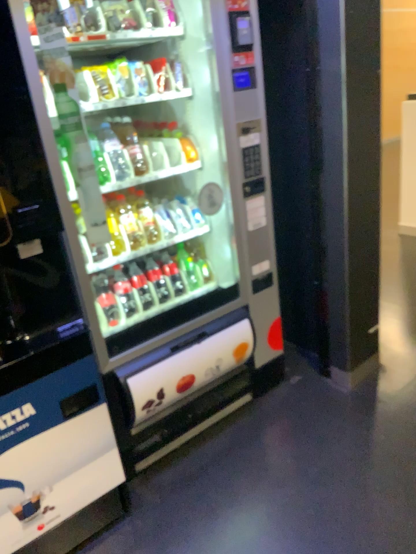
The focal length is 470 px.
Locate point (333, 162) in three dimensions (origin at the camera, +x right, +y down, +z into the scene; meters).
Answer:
(0.49, -0.42, 1.82)

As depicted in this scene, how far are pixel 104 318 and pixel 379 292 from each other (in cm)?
193

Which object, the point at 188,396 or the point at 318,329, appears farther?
the point at 318,329

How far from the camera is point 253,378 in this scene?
221cm

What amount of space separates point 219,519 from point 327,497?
387 mm

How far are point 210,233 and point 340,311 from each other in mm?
655

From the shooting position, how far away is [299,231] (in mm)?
2252

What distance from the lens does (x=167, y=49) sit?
1.90m

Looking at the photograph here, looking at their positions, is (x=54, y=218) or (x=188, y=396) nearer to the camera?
(x=54, y=218)

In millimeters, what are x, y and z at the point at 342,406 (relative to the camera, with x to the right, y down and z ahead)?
(603, 606, 2078)

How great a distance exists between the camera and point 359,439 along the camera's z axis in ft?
6.17

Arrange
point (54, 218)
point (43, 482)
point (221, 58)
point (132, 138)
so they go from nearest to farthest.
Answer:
point (54, 218) → point (43, 482) → point (221, 58) → point (132, 138)

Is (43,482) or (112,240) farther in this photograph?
(112,240)

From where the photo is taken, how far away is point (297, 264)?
2.33m

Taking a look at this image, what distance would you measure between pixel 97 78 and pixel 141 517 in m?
1.56

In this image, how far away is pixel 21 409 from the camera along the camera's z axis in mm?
1330

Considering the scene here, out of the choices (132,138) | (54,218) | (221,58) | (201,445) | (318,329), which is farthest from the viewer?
(318,329)

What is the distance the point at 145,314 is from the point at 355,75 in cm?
124

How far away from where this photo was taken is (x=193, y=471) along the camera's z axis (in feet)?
6.00

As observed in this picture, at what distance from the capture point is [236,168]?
71.0 inches

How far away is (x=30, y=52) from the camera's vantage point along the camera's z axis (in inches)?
48.0

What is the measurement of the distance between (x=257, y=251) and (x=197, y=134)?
53 cm

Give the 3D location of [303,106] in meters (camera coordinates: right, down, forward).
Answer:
(0.41, -0.71, 2.00)
